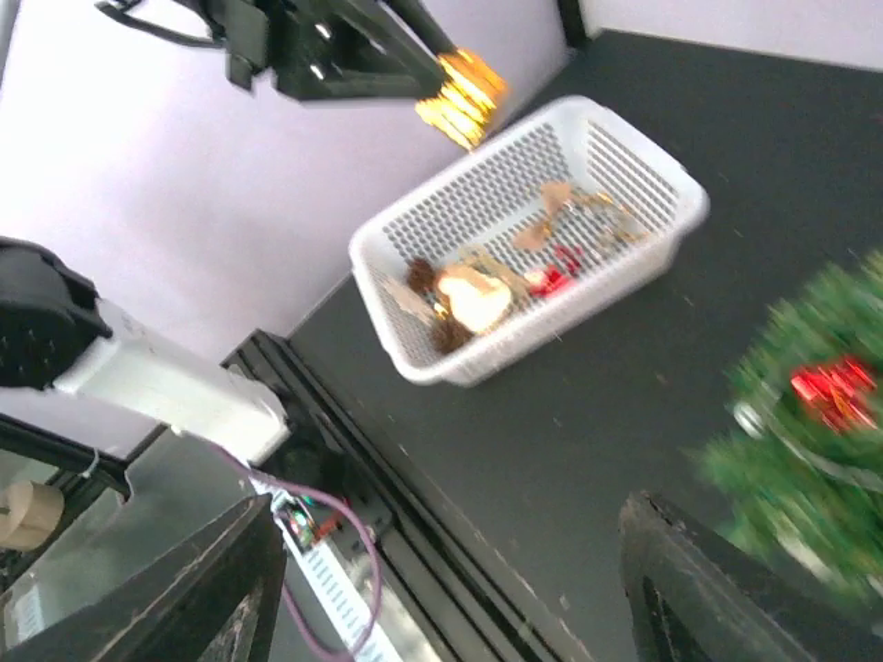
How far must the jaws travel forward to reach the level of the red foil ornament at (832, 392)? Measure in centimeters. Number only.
15.7
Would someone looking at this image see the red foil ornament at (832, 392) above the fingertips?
yes
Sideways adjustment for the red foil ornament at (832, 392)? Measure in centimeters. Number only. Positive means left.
-19.1
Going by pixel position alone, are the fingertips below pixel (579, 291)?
yes
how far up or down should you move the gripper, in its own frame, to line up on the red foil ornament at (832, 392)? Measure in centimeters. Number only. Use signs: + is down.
7.0
